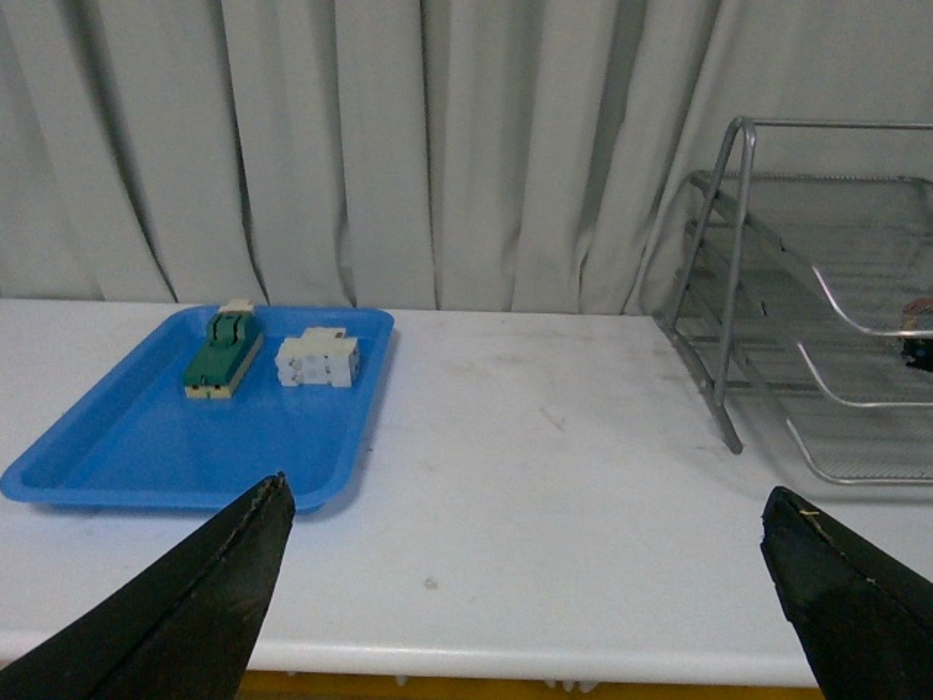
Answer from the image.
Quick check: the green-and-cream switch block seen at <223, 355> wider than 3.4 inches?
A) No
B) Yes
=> A
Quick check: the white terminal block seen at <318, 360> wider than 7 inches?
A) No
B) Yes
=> A
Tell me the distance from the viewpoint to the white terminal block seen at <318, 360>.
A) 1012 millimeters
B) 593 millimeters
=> B
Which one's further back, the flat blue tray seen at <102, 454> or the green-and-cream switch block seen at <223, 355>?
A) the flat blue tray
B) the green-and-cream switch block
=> B
